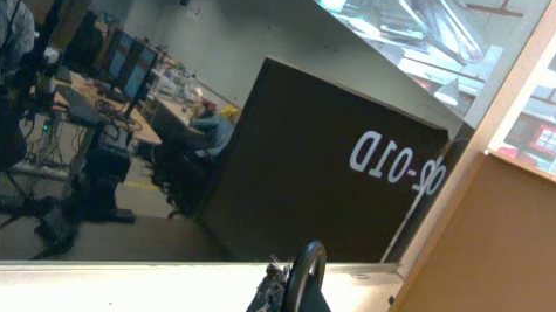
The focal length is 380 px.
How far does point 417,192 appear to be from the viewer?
35.40 inches

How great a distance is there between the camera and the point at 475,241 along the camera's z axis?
0.90 meters

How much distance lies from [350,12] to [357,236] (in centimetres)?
48.1

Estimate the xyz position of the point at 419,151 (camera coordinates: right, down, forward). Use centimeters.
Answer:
(31.6, -1.0, 83.3)

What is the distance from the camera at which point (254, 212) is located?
62.2cm

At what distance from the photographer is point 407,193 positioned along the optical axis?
0.88 meters

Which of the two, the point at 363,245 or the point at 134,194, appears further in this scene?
the point at 363,245

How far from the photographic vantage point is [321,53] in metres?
0.57

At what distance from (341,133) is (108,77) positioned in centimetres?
38.7

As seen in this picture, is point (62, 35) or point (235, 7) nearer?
point (62, 35)

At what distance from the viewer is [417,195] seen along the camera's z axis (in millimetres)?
904

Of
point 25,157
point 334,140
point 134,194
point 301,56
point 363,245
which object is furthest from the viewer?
point 363,245

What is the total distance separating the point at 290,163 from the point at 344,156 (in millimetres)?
124

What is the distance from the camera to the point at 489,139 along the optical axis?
0.89 meters

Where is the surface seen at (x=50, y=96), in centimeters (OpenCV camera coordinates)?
(-22.8, -6.0, 39.3)

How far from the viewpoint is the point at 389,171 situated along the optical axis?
0.80m

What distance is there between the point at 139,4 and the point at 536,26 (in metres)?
0.92

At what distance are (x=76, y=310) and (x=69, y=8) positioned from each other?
34.2cm

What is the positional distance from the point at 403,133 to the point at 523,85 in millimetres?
349

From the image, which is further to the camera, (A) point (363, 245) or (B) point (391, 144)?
(A) point (363, 245)

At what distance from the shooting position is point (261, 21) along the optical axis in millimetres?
493

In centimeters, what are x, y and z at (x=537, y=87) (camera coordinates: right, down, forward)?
(68.6, -18.2, 96.3)

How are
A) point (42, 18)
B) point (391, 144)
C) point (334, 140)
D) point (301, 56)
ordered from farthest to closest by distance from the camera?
point (391, 144)
point (334, 140)
point (301, 56)
point (42, 18)
